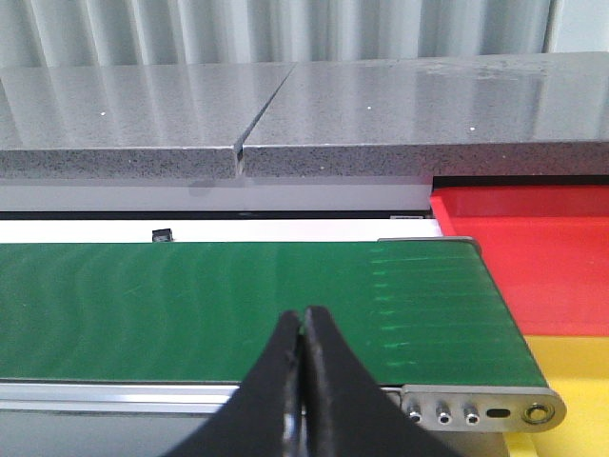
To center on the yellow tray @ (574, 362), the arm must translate right.
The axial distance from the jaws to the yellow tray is 17.3 cm.
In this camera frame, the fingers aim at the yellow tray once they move down.
